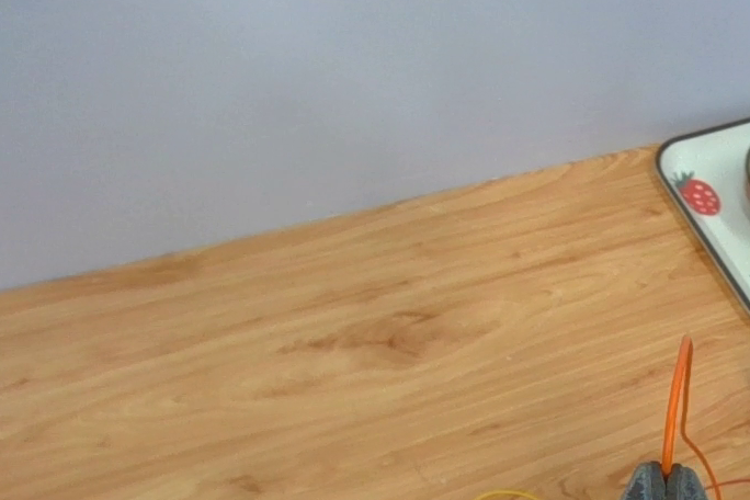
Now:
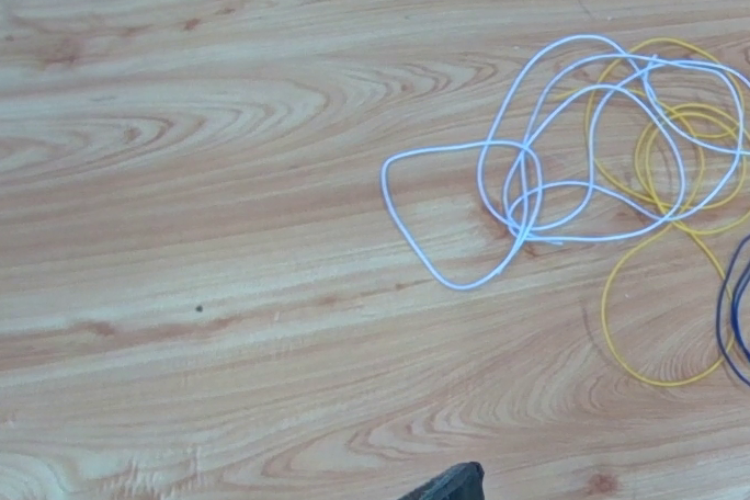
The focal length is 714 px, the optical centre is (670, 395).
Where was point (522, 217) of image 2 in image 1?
out of view
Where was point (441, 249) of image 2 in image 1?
out of view
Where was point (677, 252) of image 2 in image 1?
out of view
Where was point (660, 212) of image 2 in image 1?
out of view
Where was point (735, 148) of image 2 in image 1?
out of view
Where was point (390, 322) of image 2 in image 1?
out of view
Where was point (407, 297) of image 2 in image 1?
out of view
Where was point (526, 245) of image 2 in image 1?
out of view
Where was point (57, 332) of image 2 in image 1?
out of view
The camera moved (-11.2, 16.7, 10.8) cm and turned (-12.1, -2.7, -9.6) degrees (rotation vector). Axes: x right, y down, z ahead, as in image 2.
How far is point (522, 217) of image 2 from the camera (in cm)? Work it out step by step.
In image 1: out of view, so can't triangulate
Depth by eye ≈ 42.0 cm
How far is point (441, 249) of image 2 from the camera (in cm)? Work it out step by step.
In image 1: out of view, so can't triangulate
Depth by eye ≈ 40.8 cm
